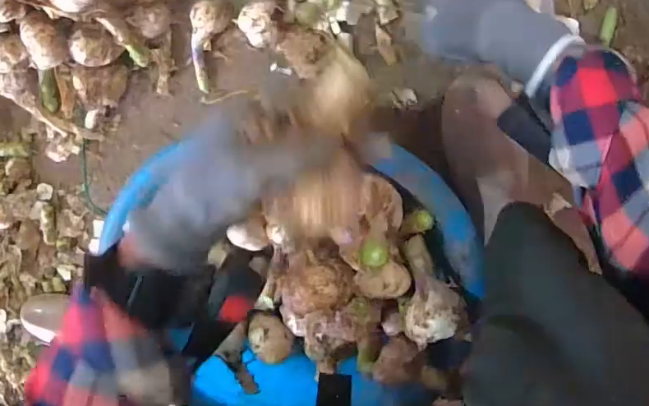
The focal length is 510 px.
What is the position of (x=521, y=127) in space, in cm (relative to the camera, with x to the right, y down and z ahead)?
(14.7, -5.1, 35.1)

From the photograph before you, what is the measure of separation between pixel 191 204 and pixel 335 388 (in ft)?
0.862

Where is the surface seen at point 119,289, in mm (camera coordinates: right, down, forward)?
(-107, 48, 251)

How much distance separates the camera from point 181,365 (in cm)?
30.3

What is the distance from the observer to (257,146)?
9.75 inches

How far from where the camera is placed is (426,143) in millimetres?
517

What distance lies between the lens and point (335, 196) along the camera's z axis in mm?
269

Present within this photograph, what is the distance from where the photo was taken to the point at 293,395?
0.573 meters

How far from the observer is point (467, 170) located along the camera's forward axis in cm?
46.8

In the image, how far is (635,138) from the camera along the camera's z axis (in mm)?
256

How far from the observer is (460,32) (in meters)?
0.339

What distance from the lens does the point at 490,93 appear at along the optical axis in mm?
469

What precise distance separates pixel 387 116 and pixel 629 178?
28.5cm

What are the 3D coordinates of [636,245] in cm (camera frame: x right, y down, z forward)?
(18.3, 3.0, 25.4)
